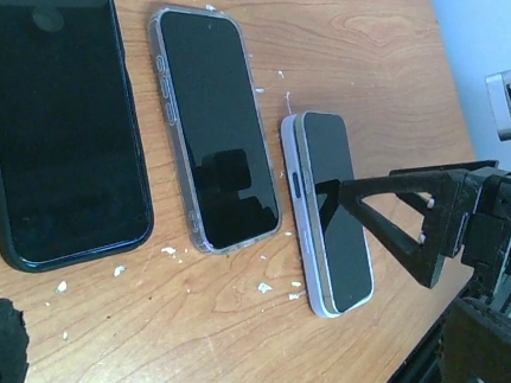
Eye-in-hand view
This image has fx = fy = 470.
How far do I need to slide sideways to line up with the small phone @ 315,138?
right 63 millimetres
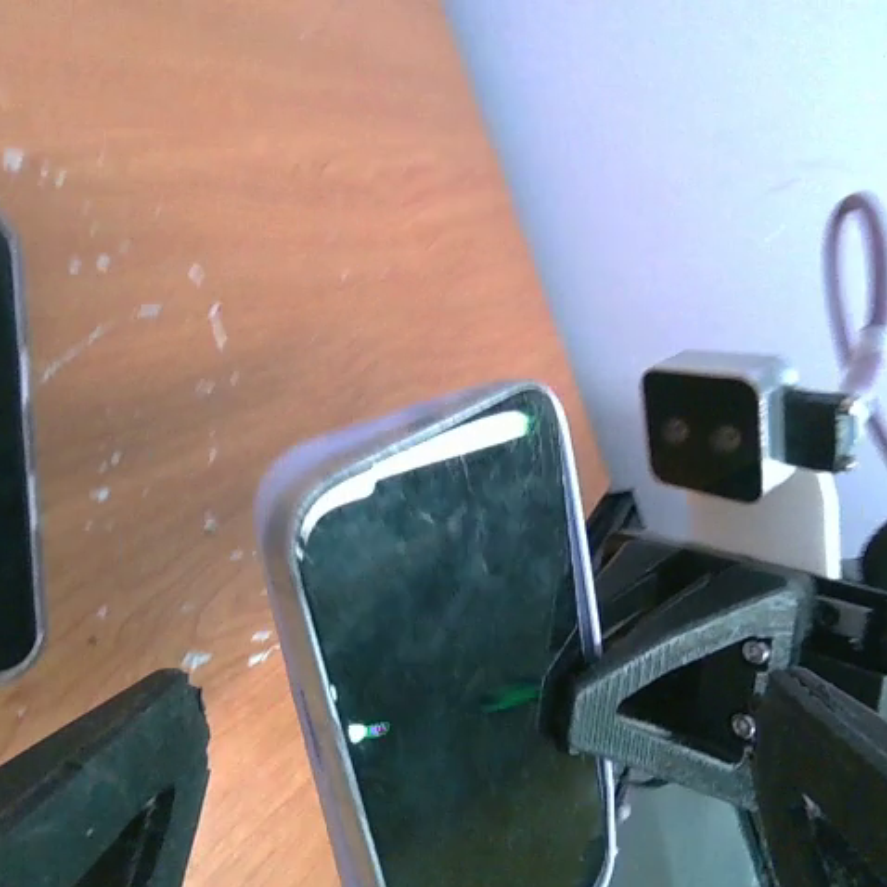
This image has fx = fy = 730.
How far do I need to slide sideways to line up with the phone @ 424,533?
left 10 millimetres
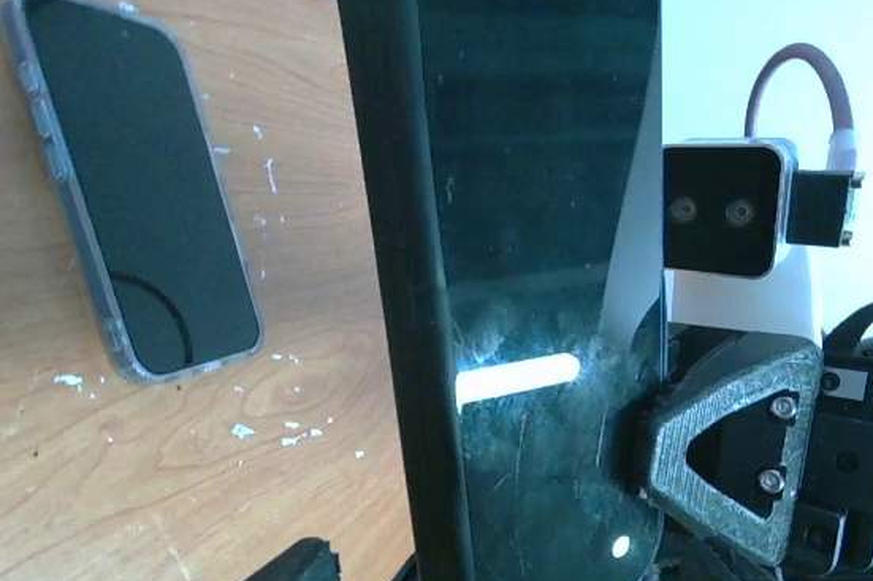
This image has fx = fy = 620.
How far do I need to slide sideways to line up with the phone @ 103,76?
left 160 millimetres
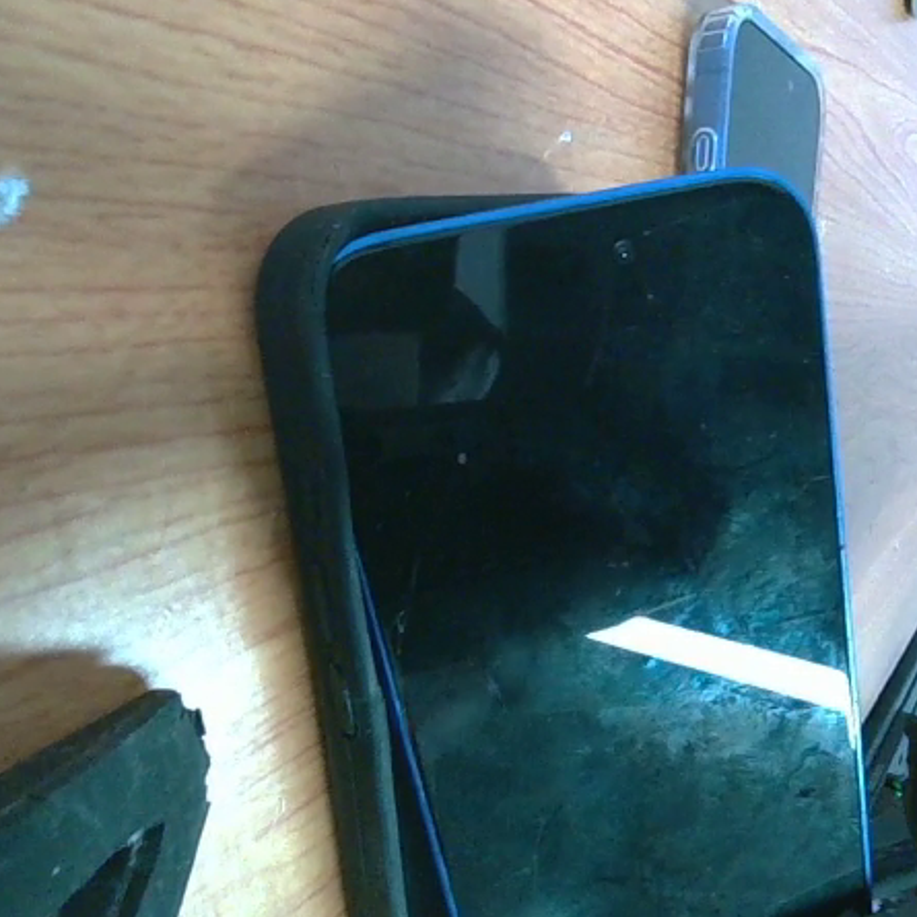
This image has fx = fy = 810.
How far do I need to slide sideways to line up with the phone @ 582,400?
right 4 millimetres
